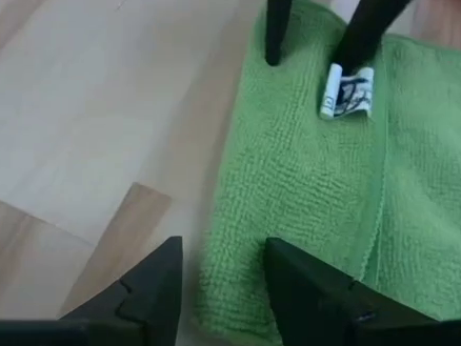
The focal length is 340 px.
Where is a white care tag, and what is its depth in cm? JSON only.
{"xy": [348, 93], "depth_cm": 14.2}
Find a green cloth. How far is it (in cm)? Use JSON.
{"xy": [391, 190], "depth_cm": 12.9}
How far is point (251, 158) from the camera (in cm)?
12.3
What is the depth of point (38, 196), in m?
0.113
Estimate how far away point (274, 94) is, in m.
0.138
